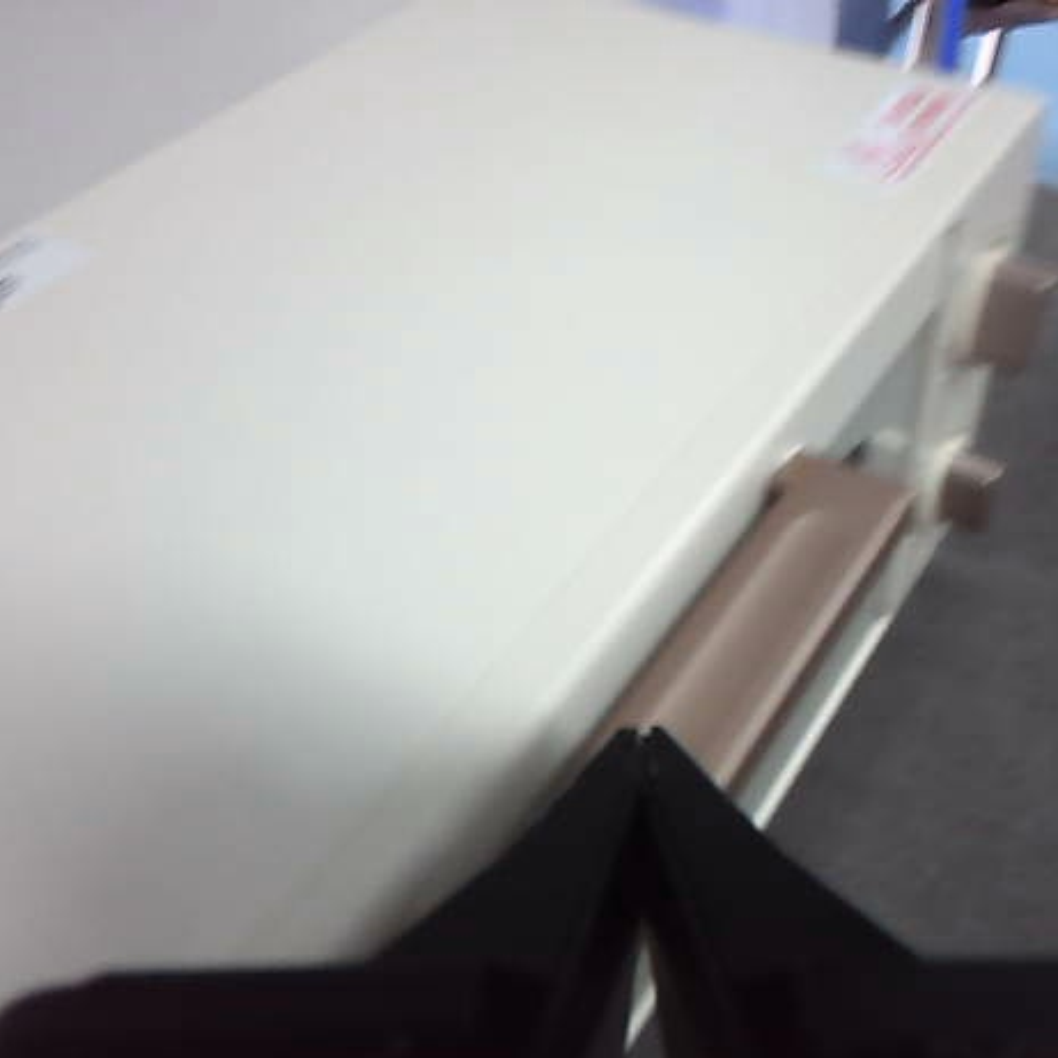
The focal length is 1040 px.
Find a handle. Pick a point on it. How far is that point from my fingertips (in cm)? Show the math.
Where the fingertips would meet: at (647, 802), depth ≈ 12.3 cm
Handle: at (730, 664), depth ≈ 19.6 cm
Forward = object depth − fingertip depth = 19.6 − 12.3 = 7.3 cm
Right of the fingertips ≈ 1.6 cm
Down from the fingertips ≈ -0.8 cm
Total distance = √(forward² + right² + down²) = √(7.3² + 1.6² + (-0.8)²) = 7.5 cm
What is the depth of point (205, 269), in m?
0.257
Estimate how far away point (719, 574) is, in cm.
20.8
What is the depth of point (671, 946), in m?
0.099
